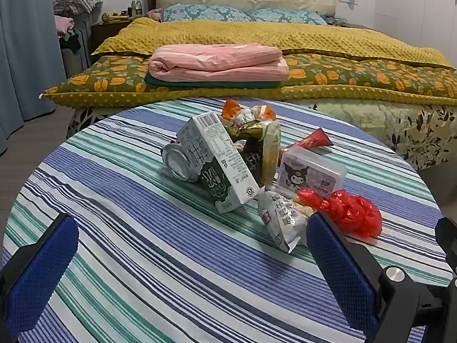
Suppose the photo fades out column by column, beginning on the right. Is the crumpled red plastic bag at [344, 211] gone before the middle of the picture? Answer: Yes
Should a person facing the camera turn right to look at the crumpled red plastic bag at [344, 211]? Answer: No
